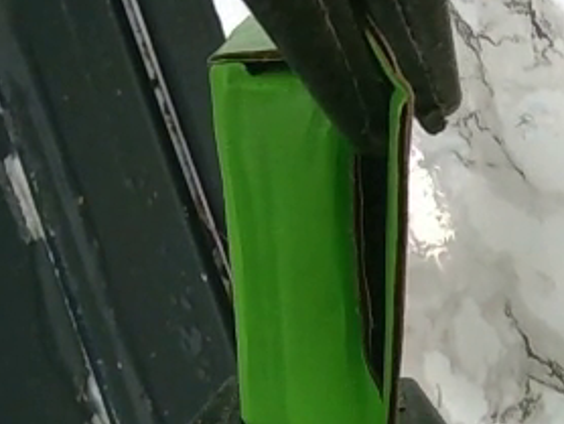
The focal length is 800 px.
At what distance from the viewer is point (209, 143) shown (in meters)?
0.299

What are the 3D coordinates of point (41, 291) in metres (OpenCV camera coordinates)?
(-0.095, 0.032, 0.324)

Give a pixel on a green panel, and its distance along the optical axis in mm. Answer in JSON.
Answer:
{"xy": [297, 226], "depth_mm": 105}

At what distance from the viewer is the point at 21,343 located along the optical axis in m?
0.328

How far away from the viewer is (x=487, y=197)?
25.2 centimetres

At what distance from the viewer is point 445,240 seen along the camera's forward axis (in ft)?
0.845

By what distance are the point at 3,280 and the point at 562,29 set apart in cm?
23.3

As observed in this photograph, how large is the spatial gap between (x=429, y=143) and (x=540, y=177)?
0.125ft

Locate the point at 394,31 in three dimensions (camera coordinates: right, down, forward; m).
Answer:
(0.011, -0.018, 0.082)

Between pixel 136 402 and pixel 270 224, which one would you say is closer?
pixel 270 224

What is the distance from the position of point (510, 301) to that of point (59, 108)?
188 mm

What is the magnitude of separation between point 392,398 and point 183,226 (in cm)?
20.1

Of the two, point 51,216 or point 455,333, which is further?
point 51,216

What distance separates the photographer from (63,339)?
1.048ft

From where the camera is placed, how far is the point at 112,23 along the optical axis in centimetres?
31.5

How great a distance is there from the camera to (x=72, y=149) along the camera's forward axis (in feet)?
1.054

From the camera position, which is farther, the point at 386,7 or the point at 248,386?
the point at 248,386

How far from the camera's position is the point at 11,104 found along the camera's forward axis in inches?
13.05
